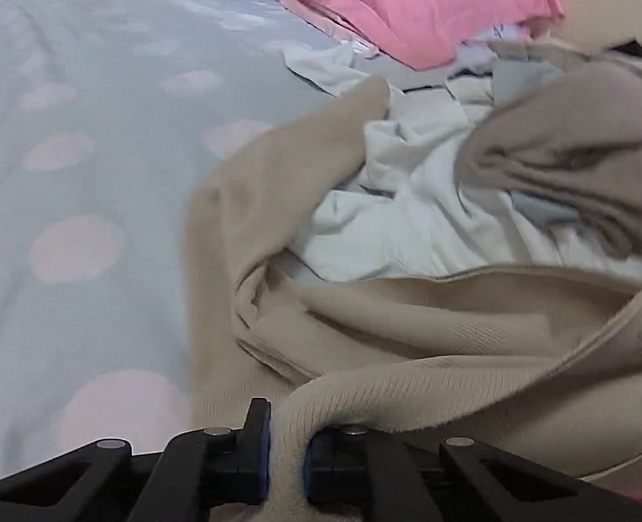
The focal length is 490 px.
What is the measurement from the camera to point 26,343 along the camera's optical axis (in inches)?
8.54

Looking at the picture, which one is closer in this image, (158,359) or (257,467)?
(257,467)

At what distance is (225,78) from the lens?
1.441 feet

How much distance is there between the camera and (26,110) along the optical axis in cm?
37.9

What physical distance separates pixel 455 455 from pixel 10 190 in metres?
0.340

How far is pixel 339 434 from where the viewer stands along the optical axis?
10.3 cm

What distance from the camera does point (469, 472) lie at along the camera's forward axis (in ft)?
0.252

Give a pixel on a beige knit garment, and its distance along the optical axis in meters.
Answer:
[454,339], 0.169 meters

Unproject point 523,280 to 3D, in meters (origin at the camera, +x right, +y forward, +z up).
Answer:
(0.085, 0.193, -0.007)

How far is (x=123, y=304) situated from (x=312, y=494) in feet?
0.606

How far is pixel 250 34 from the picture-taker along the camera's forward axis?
53.2 centimetres

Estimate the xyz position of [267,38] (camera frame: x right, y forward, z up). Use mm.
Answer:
(-58, 522, 257)

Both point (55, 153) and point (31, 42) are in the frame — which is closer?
point (55, 153)

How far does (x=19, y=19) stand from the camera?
0.577 m

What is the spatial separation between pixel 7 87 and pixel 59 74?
0.193 feet

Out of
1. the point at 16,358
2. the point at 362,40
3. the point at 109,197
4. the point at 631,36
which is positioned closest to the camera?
the point at 16,358

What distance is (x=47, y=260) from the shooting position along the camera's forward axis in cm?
25.8

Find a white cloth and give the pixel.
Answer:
[423, 208]

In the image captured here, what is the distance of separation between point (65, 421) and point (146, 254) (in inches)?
4.40

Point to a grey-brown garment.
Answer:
(591,151)
